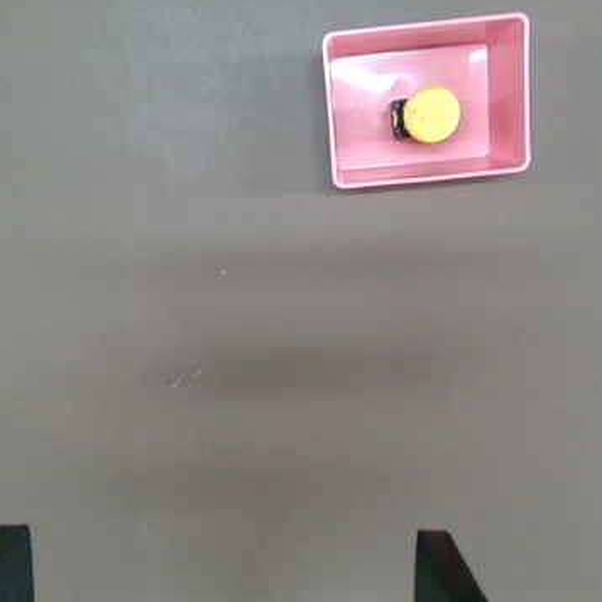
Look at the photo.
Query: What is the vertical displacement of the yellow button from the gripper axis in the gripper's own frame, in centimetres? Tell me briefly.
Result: Should be 16.3 cm up.
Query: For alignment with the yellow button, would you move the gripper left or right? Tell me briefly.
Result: Looks like right.
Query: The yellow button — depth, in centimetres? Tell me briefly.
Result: Roughly 45.4 cm from the viewpoint.
